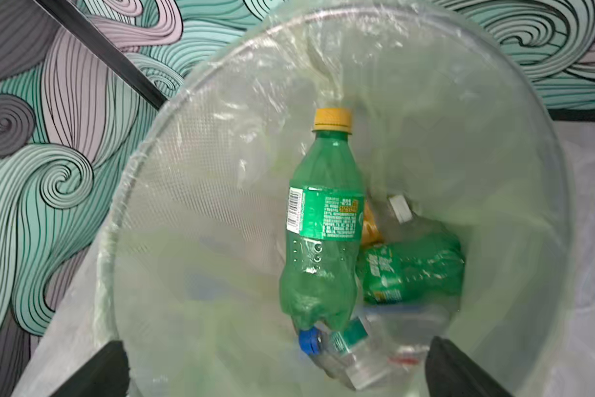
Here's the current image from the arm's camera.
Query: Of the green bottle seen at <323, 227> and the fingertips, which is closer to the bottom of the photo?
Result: The fingertips are closer to the bottom edge than the green bottle seen at <323, 227>.
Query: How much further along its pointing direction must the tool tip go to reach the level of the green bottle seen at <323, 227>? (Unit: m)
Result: Around 0.13 m to go.
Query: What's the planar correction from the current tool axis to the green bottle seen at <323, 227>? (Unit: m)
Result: Shift 0.04 m to the right and 0.05 m down.
